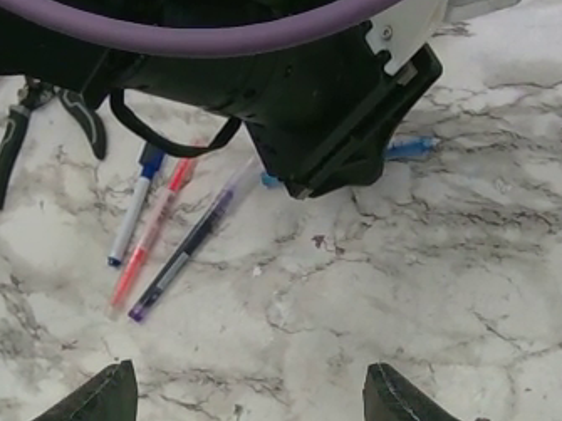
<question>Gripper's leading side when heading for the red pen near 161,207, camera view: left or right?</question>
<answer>left</answer>
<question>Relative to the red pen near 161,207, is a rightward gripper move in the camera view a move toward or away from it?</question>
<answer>away from</answer>
